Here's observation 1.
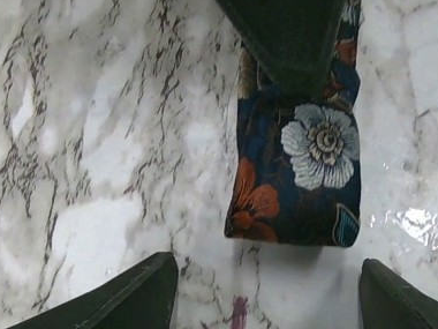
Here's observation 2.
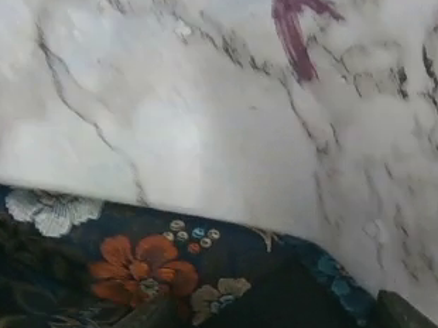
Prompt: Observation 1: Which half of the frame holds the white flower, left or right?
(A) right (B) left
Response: A

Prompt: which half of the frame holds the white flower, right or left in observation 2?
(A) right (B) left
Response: B

